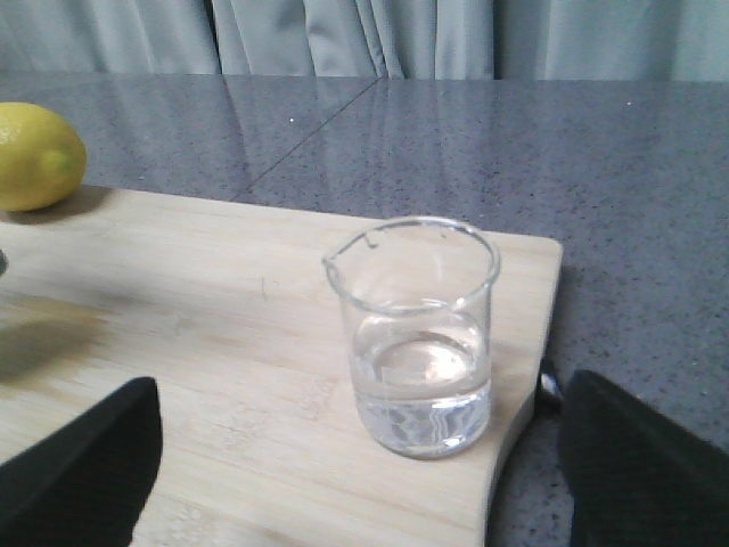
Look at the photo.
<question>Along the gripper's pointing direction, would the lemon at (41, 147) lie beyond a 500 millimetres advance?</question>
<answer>No.</answer>
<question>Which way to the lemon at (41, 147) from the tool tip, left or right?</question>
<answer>Left for the lemon at (41, 147).</answer>
